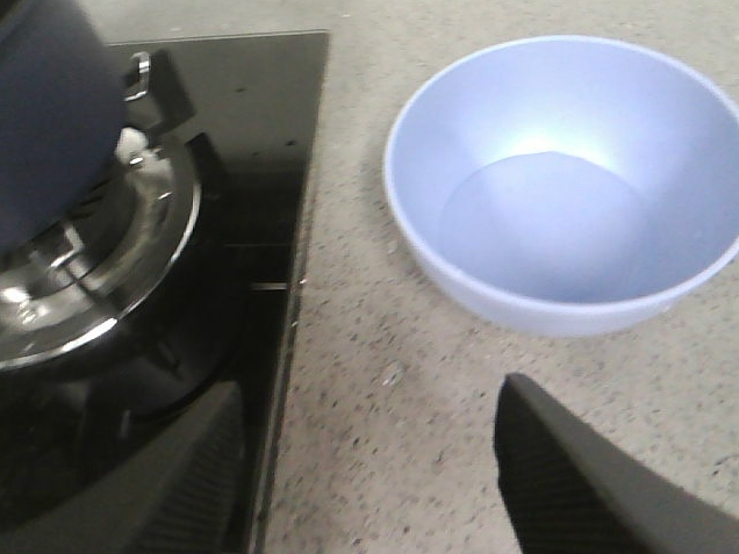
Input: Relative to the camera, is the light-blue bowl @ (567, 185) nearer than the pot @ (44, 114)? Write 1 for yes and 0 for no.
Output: 0
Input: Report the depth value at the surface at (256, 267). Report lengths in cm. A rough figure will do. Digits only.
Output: 31
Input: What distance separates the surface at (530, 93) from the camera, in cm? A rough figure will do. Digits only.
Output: 29
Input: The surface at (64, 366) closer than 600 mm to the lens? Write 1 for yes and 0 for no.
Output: 1
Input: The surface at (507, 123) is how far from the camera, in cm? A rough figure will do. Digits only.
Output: 30
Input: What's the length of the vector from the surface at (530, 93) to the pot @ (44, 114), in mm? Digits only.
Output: 221
